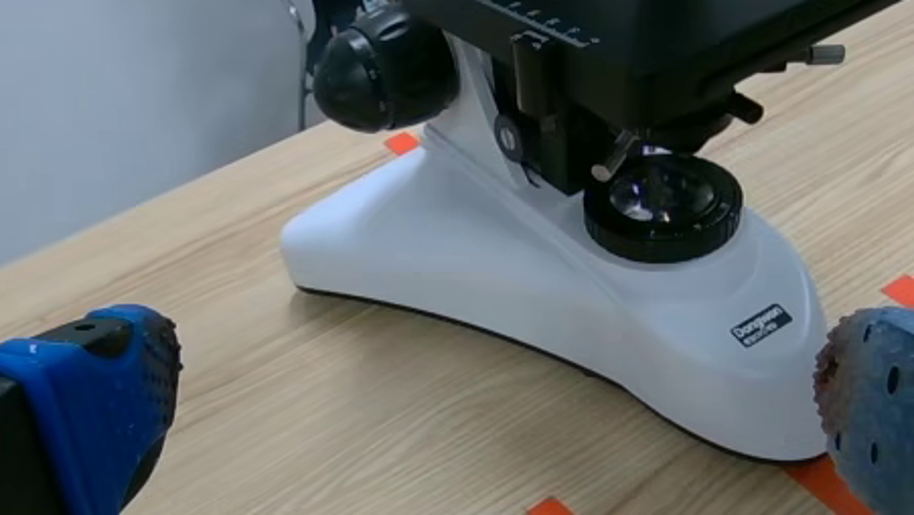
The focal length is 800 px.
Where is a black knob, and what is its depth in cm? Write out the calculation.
Location: (384, 74)
Edge pixels: (316, 103), (446, 45)
Size in pixels = √((446 − 316)² + (103 − 45)²) = 142 px
Actual size ≈ 6.3 cm
Distance = focal length × actual size ÷ size in pixels = 800 × 6.3 ÷ 142 = 35.5 cm
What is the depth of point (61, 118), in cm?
130.2
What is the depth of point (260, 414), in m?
0.402
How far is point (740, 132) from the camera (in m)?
0.503
